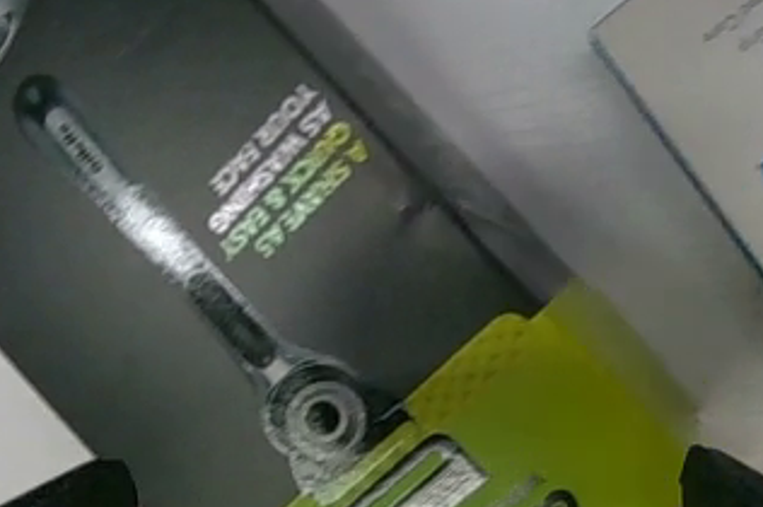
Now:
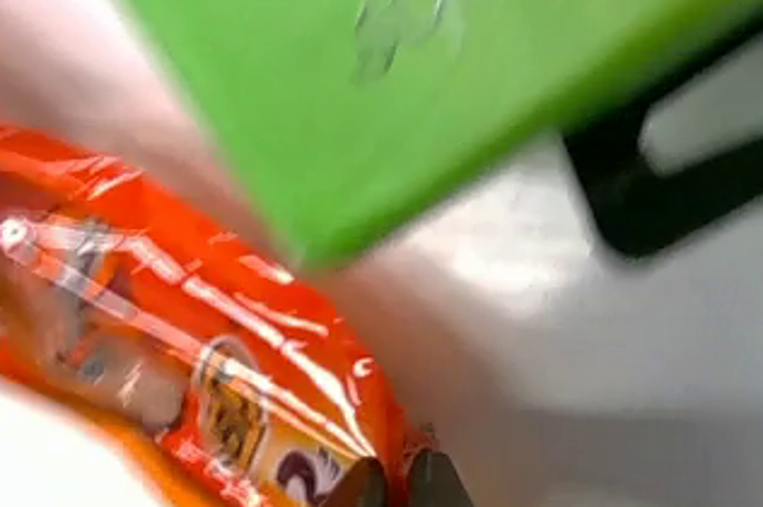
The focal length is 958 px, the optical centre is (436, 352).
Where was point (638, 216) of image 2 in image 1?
out of view
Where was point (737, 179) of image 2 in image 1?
out of view
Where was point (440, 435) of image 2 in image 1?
out of view
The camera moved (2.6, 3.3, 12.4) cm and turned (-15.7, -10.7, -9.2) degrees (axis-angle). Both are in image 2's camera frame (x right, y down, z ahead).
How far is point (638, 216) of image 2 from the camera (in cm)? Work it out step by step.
Match in image 1: out of view, so can't triangulate
Depth by eye ≈ 9.5 cm
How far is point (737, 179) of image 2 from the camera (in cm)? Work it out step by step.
Match in image 1: out of view, so can't triangulate
Depth by eye ≈ 9.0 cm
